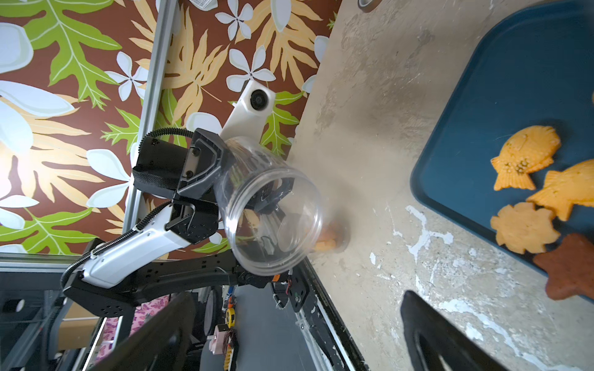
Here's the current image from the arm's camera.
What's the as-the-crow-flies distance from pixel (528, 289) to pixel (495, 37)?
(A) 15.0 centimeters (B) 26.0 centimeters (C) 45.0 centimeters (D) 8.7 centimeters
(B)
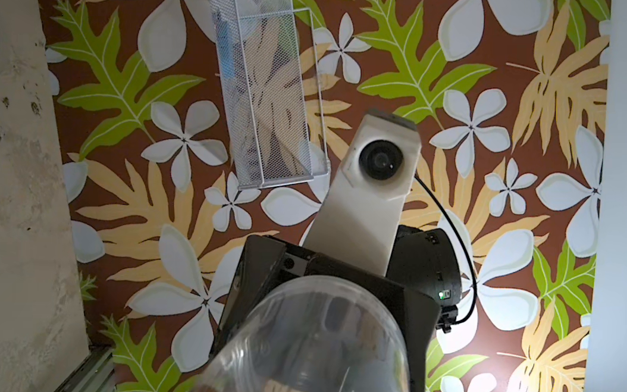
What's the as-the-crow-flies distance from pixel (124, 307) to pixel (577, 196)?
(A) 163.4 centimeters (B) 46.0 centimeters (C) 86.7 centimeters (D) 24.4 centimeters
(C)
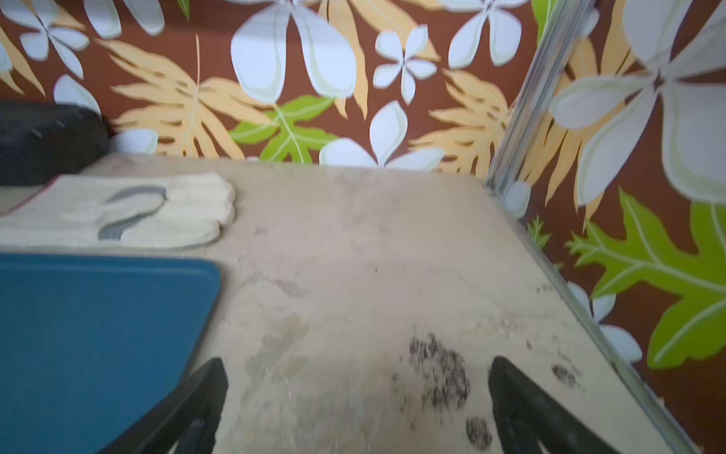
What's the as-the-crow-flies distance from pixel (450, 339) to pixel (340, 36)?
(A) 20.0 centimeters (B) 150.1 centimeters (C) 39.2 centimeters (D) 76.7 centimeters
(C)
